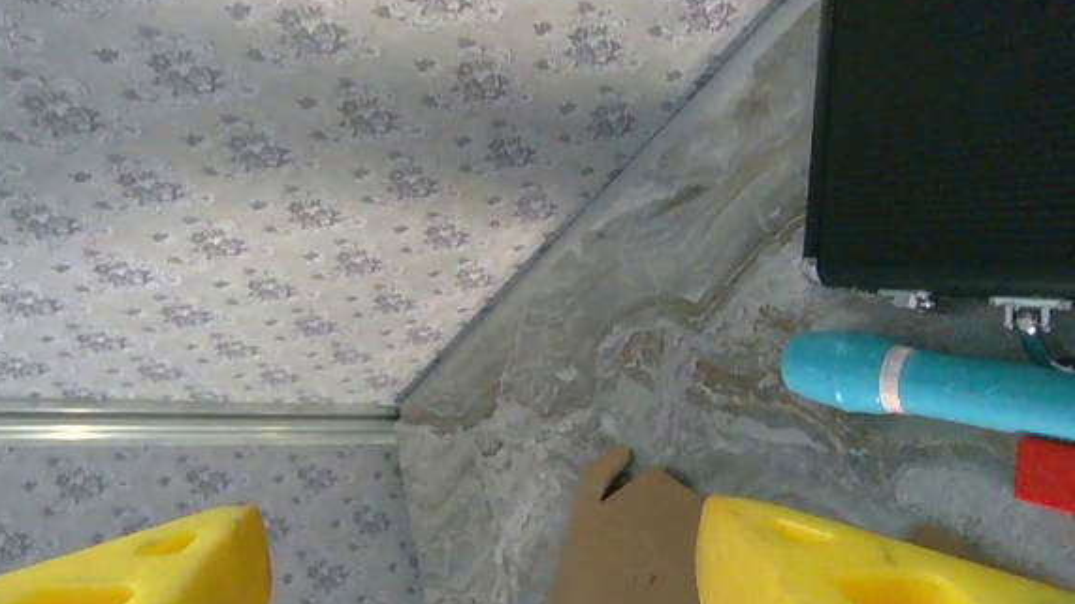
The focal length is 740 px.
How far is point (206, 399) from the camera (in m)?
0.849
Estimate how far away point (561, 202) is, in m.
0.685
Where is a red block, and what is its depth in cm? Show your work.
Location: (1043, 461)
Edges: (1044, 439), (1044, 507)
Span in pixels = 507 − 439 = 68 px
True span ≈ 3.0 cm
Depth = focal length × true span / span in pixels = 740 × 3.0 / 68 = 32.6 cm
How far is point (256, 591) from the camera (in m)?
0.091
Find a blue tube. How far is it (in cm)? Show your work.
Location: (851, 371)
Edges: (926, 415), (934, 352)
Span in pixels = √((934 − 926)² + (415 − 352)²) = 64 px
True span ≈ 3.3 cm
Depth = focal length × true span / span in pixels = 740 × 3.3 / 64 = 38.2 cm
